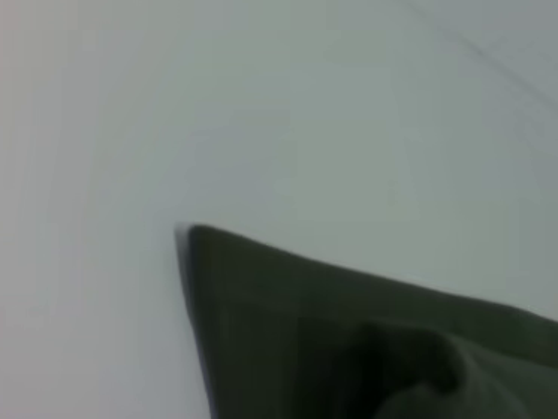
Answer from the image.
Checking the spot at pixel (305, 169) against the spot at pixel (26, 210), the farther from the camera turns out to be the spot at pixel (305, 169).
Checking the spot at pixel (407, 50) against the spot at pixel (87, 81), the farther from the camera turns out to be the spot at pixel (407, 50).
Checking the spot at pixel (103, 204) against the spot at pixel (344, 99), the farther from the camera turns out to be the spot at pixel (344, 99).
A string stretched from the spot at pixel (102, 416) to the spot at pixel (305, 169) would measure 12 cm.
The spot at pixel (102, 416) sits 20 cm from the camera.
The 3D distance between the spot at pixel (344, 99) and the spot at pixel (26, 210) comes to 15 cm.
